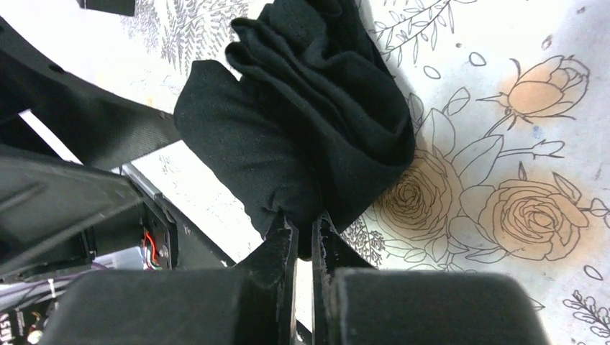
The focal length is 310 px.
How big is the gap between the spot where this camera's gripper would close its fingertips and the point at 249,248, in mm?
97

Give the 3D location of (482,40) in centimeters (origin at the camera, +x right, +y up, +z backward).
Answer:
(5.6, 4.4, -9.9)

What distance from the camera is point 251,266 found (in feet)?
0.264

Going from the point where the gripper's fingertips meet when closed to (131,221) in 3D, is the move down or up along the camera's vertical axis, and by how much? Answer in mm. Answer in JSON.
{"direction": "down", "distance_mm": 36}

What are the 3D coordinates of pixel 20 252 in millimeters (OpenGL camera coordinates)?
(-125, -33, -134)

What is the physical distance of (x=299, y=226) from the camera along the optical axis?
0.390 ft

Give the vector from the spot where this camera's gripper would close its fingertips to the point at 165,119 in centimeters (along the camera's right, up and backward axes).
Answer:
(-8.2, 5.1, -3.1)

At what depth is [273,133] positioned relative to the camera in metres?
0.129

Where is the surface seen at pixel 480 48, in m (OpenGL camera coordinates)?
(0.056, 0.041, -0.100)

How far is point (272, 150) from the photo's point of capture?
0.415 ft

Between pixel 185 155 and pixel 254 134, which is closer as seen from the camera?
pixel 254 134

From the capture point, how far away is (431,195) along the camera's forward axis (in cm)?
12.0

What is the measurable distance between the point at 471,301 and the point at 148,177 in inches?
16.54

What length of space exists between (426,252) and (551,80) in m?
0.073

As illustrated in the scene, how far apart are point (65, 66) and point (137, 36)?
30.5 centimetres

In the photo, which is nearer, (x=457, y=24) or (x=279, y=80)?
(x=457, y=24)

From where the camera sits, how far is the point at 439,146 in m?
0.115

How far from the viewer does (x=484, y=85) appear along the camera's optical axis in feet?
0.331

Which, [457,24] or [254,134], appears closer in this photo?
[457,24]

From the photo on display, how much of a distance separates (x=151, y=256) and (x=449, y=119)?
0.395 metres

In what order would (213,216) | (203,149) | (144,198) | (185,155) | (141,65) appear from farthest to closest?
1. (144,198)
2. (141,65)
3. (185,155)
4. (213,216)
5. (203,149)

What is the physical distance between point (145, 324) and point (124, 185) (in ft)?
0.366

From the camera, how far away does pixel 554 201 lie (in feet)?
0.301

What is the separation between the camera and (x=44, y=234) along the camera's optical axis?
13.5 centimetres

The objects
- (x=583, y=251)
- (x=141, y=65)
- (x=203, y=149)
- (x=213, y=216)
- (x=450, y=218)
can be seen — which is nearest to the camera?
(x=583, y=251)

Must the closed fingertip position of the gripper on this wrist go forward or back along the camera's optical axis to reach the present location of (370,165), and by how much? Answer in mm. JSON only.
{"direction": "back", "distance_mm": 30}
